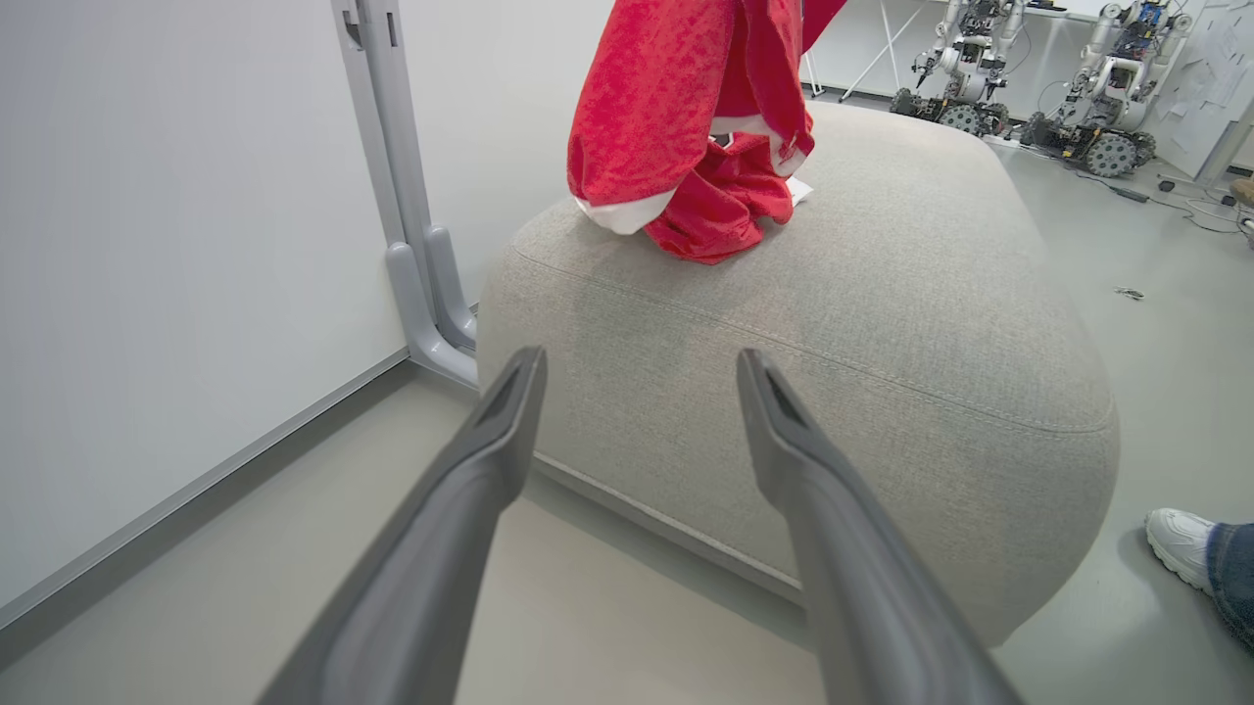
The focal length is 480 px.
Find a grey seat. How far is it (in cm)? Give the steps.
Position in the image: (882, 294)
Edges: (488, 277), (1119, 419)
Size in pixels = sqrt((1119 - 488)^2 + (419 - 277)^2) = 647 px
Physical size ≈ 52.0 cm
Distance from the camera = focal length * physical size / size in pixels = 480 * 52.0 / 647 = 38.6 cm
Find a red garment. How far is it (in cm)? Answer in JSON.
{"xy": [686, 98], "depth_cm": 26.5}
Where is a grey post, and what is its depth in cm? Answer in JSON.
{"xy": [411, 245], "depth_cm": 67.4}
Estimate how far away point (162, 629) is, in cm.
44.2
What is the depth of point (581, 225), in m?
0.460
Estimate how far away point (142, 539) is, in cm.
51.2
